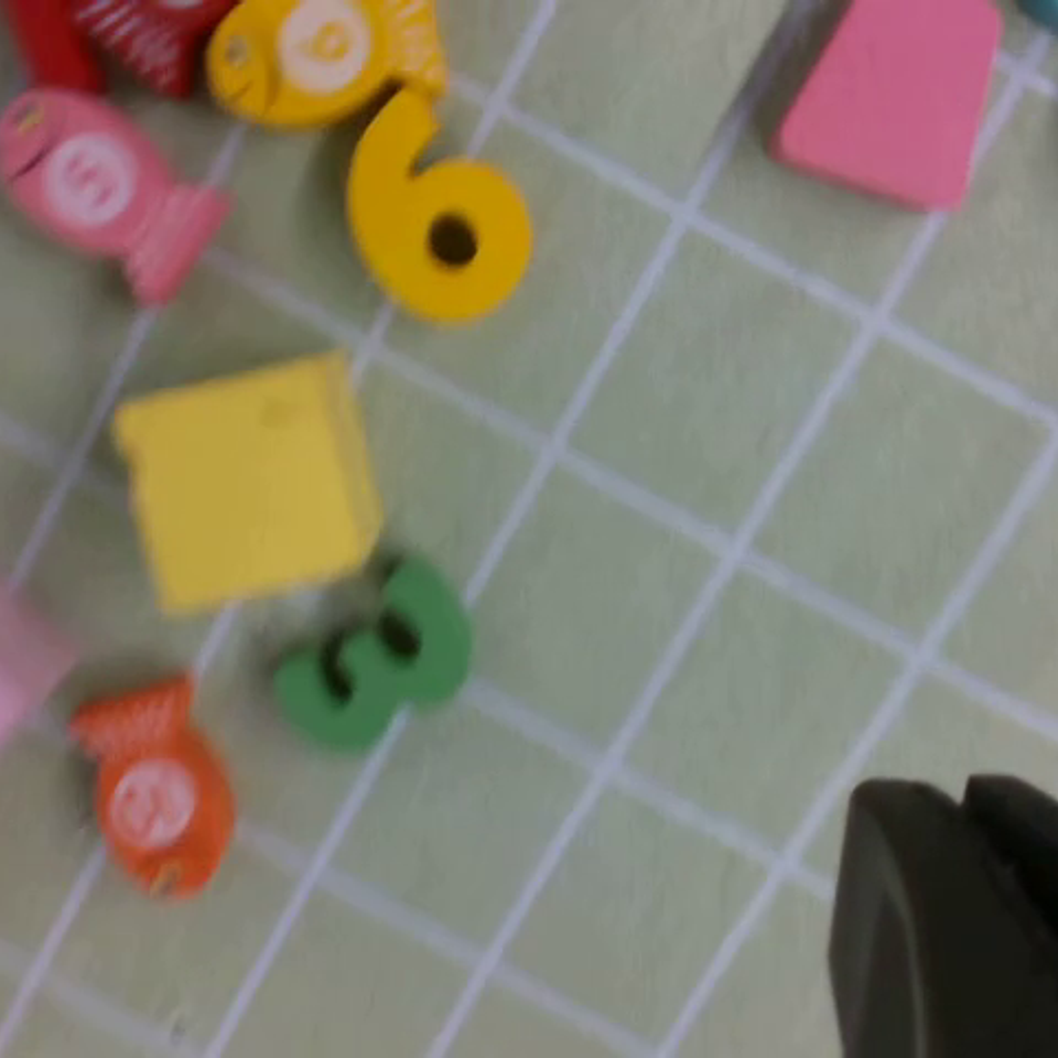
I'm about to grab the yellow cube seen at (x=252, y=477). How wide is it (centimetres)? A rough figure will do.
Approximately 4 centimetres.

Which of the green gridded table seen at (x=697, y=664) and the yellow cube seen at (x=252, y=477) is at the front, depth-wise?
The closer one is the yellow cube.

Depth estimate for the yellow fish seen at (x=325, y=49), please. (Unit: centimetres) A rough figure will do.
It's 23 centimetres away.

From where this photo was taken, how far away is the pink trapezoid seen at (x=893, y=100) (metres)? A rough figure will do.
0.23 metres, roughly.

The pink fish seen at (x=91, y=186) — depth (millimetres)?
Somewhere near 235 millimetres.

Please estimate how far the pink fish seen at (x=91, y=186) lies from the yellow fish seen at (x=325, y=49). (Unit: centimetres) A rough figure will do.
They're about 5 centimetres apart.

